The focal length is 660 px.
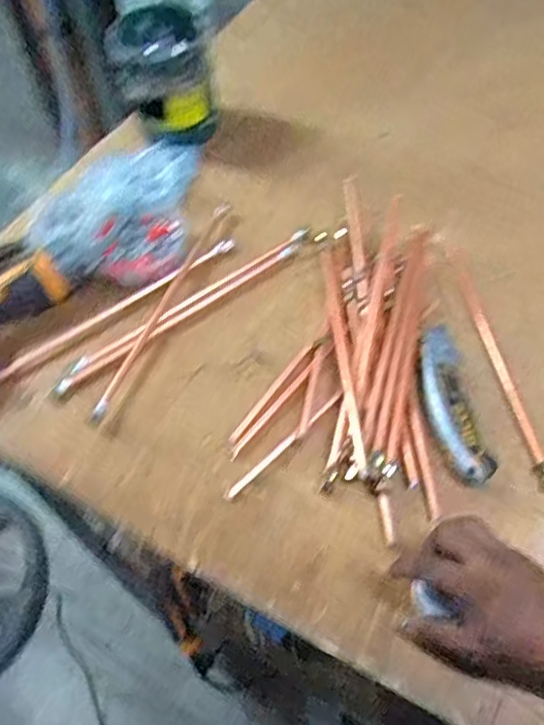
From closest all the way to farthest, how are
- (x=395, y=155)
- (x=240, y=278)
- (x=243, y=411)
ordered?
(x=243, y=411) < (x=240, y=278) < (x=395, y=155)

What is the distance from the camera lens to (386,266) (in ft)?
2.330

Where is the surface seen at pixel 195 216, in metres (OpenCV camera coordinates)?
(-0.088, -0.168, 0.776)

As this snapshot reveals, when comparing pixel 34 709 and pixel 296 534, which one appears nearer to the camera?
pixel 296 534

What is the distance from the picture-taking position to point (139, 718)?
119.3cm

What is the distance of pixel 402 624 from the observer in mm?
506

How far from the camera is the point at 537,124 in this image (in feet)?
2.957

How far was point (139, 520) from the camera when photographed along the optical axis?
22.81 inches

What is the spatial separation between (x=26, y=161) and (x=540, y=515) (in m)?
1.888

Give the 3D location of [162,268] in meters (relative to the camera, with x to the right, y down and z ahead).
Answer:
(-0.120, -0.103, 0.734)

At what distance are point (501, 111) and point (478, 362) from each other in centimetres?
47.1

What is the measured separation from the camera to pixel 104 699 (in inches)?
48.15

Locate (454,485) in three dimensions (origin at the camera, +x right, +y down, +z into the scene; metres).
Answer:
(0.161, 0.109, 0.578)

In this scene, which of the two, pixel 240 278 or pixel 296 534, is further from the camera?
pixel 240 278

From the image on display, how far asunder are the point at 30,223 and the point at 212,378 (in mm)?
301

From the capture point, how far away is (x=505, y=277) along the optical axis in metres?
0.709

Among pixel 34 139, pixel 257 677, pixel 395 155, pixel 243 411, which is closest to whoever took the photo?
pixel 243 411

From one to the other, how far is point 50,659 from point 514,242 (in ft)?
3.691

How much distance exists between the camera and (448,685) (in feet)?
1.617

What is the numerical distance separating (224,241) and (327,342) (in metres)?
0.191

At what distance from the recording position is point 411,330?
0.672 metres

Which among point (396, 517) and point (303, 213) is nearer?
point (396, 517)

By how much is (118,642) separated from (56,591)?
165 millimetres
